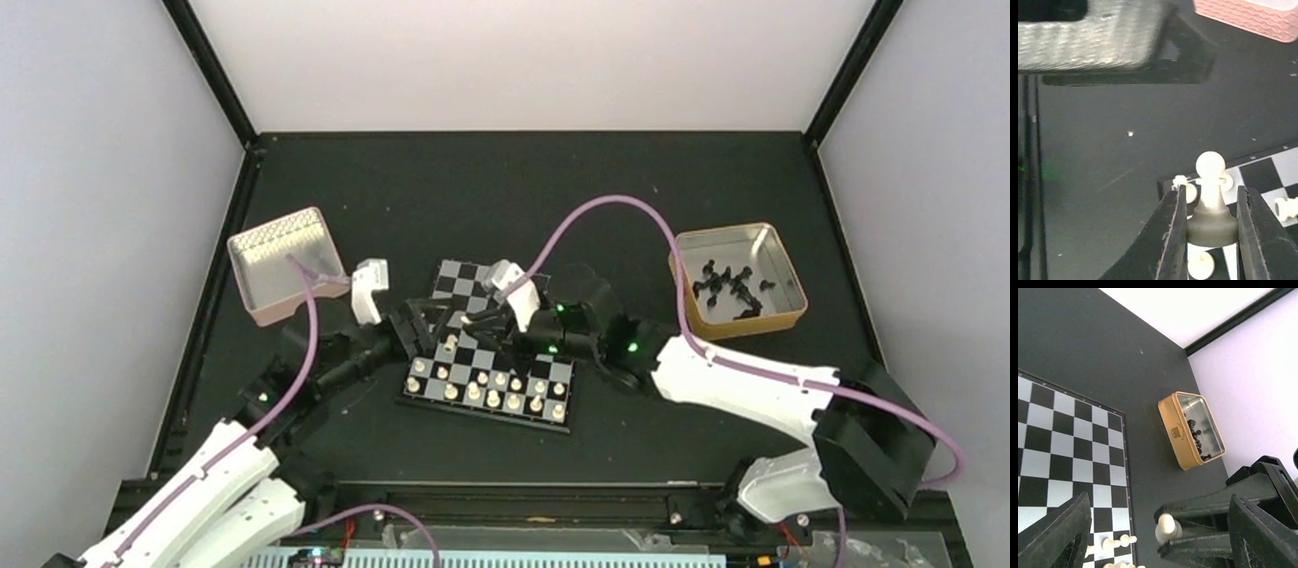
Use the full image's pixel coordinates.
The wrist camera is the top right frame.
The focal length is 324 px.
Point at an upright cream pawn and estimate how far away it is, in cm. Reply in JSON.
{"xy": [1211, 185], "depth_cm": 8.8}
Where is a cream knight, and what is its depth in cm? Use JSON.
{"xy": [1294, 207], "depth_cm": 25.1}
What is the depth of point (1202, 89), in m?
0.393
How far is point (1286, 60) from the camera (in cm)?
39.1
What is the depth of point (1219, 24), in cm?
46.9
